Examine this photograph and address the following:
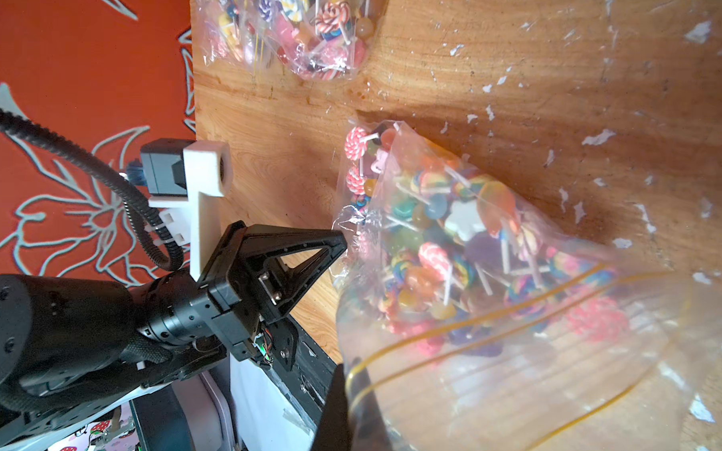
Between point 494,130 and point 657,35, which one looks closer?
point 657,35

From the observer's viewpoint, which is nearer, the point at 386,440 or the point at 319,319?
the point at 386,440

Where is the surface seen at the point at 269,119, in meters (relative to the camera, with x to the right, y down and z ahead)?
(-0.115, -0.124, 0.331)

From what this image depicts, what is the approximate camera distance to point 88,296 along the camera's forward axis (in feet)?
0.561

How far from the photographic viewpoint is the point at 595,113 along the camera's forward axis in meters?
0.137

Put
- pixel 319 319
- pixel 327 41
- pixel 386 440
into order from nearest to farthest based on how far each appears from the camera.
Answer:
pixel 386 440
pixel 327 41
pixel 319 319

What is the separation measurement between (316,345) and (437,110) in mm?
291

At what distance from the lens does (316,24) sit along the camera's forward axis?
8.26 inches

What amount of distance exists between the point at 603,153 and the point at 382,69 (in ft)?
0.500

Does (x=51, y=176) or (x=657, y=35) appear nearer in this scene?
(x=657, y=35)

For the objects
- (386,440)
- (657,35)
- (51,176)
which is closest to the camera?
(386,440)

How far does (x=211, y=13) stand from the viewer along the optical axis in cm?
32.3

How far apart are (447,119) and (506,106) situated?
0.036 meters

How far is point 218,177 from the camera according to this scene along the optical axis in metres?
0.174

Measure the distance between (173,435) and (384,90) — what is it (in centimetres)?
72.5

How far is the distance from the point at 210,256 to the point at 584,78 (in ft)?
0.808

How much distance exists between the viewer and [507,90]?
16.0cm

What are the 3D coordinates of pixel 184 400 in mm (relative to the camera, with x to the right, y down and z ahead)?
(-424, 391, 628)

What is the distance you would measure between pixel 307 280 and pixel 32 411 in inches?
8.43

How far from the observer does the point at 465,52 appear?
17.2cm

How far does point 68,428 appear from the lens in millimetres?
225

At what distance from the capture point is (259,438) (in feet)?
1.730

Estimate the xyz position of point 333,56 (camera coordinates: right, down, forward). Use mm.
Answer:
(-22, -126, 213)
